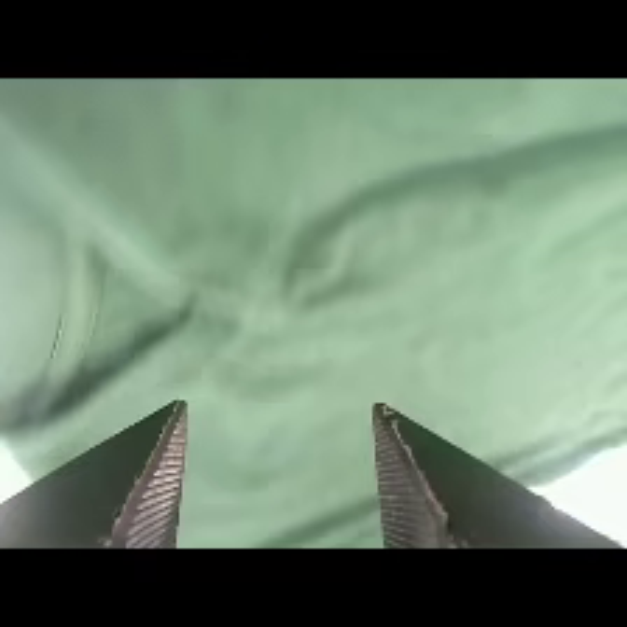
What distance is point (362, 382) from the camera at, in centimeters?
About 29.4 centimeters.
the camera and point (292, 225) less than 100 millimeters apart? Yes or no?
no
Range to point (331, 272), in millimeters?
I'd estimate 244 millimeters.
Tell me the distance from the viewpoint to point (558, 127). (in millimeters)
242 millimeters or so.
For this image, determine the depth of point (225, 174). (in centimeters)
Somewhere near 19.9 centimeters.
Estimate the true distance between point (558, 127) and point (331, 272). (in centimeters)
roughly 9.7 centimeters
